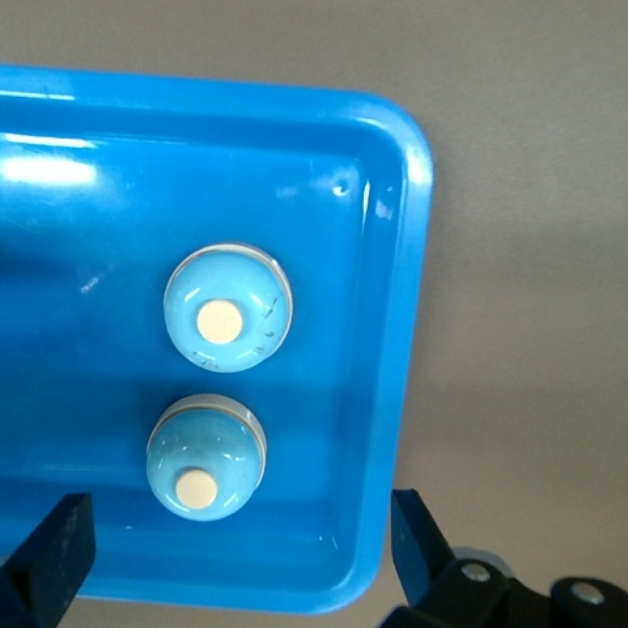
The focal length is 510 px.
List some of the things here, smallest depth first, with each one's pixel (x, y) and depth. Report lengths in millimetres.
- light blue round container: [228, 308]; 222 mm
- light blue round container: [207, 453]; 246 mm

